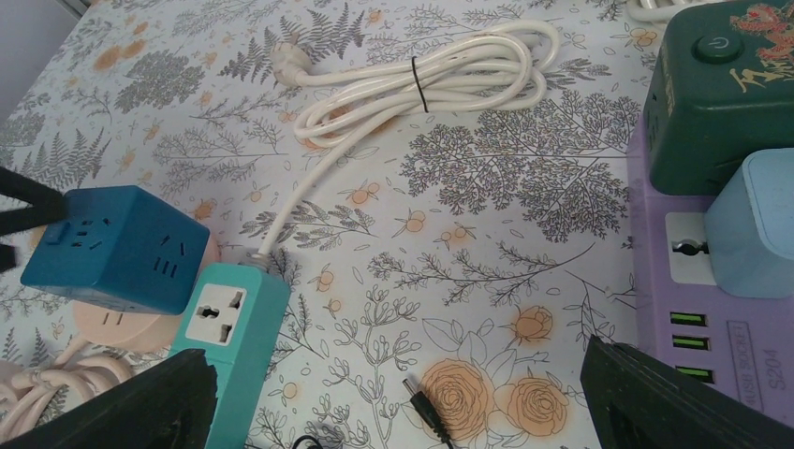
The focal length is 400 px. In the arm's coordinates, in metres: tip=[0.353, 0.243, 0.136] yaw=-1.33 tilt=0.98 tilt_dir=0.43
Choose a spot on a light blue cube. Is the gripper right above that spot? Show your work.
Light blue cube: at (751, 210)
Spot straight below the gripper: (479, 413)
Offset right in the image: about 0.107 m
Offset up in the image: about 0.055 m
Image right, in the arm's axes = (cos(yaw), sin(yaw)) = (cos(-1.33), sin(-1.33)) = (0.238, -0.971)
Image up, in the arm's axes = (-sin(yaw), cos(yaw)) = (0.971, 0.238)
Move = offset right * image right + offset up * image up = 0.107 * (0.238, -0.971) + 0.055 * (0.971, 0.238) = (0.079, -0.091) m
New position = tip + move = (0.353, 0.243) + (0.079, -0.091) = (0.432, 0.152) m
Distance to move = sqrt(0.079^2 + (-0.091)^2) = 0.121 m
Lined up (within 0.02 m)? 0.121 >= 0.02, so no
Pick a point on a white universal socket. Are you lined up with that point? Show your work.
White universal socket: at (222, 298)
Spot straight below the gripper: (479, 413)
Offset right in the image: about -0.142 m
Offset up in the image: about 0.062 m
Image right, in the arm's axes = (cos(yaw), sin(yaw)) = (cos(-1.33), sin(-1.33)) = (0.238, -0.971)
Image up, in the arm's axes = (-sin(yaw), cos(yaw)) = (0.971, 0.238)
Move = offset right * image right + offset up * image up = -0.142 * (0.238, -0.971) + 0.062 * (0.971, 0.238) = (0.026, 0.153) m
New position = tip + move = (0.353, 0.243) + (0.026, 0.153) = (0.379, 0.396) m
Distance to move = sqrt(0.026^2 + 0.153^2) = 0.155 m
Lined up (within 0.02 m)? 0.155 >= 0.02, so no
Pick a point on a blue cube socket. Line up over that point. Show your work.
Blue cube socket: at (117, 256)
Spot straight below the gripper: (479, 413)
Offset right in the image: about -0.168 m
Offset up in the image: about 0.070 m
Image right, in the arm's axes = (cos(yaw), sin(yaw)) = (cos(-1.33), sin(-1.33)) = (0.238, -0.971)
Image up, in the arm's axes = (-sin(yaw), cos(yaw)) = (0.971, 0.238)
Move = offset right * image right + offset up * image up = -0.168 * (0.238, -0.971) + 0.070 * (0.971, 0.238) = (0.028, 0.180) m
New position = tip + move = (0.353, 0.243) + (0.028, 0.180) = (0.381, 0.423) m
Distance to move = sqrt(0.028^2 + 0.180^2) = 0.182 m
Lined up already (within 0.02 m)? 0.182 >= 0.02, so no
